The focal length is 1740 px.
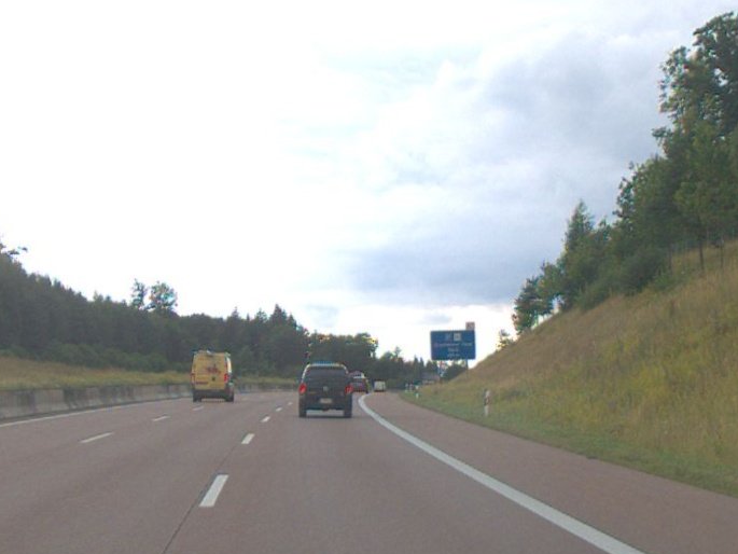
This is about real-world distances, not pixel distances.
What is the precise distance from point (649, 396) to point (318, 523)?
98.3 ft

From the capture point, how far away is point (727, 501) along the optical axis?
20946 millimetres

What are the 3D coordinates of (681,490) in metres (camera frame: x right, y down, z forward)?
(4.13, 2.70, 23.20)

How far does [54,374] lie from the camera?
2745 inches

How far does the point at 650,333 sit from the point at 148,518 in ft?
164

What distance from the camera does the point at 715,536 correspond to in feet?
54.9

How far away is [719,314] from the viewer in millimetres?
62169

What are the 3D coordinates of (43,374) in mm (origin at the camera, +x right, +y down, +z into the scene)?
(-13279, 3770, 70276)

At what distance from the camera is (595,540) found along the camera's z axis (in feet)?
52.9

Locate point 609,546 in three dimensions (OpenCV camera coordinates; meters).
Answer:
(2.12, 2.28, 15.43)

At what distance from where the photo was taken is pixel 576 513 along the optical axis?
19.1 metres

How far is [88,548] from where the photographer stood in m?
14.9

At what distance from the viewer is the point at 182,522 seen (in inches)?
692

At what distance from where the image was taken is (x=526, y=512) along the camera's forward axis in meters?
19.3
